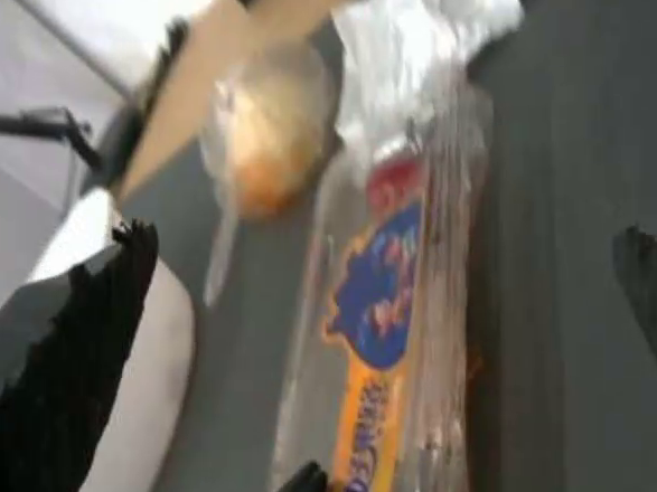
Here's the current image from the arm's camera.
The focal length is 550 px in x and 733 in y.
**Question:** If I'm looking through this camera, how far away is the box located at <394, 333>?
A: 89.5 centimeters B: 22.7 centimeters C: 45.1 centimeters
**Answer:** B: 22.7 centimeters

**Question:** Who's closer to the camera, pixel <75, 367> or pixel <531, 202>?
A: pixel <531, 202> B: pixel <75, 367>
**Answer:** B: pixel <75, 367>

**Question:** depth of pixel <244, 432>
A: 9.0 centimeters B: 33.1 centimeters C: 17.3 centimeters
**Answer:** B: 33.1 centimeters

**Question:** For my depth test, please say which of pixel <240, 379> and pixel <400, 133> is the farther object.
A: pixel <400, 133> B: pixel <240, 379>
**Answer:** B: pixel <240, 379>

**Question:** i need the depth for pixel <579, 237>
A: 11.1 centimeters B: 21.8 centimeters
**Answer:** B: 21.8 centimeters

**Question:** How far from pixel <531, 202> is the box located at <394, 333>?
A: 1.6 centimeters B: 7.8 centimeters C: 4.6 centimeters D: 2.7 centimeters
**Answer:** B: 7.8 centimeters

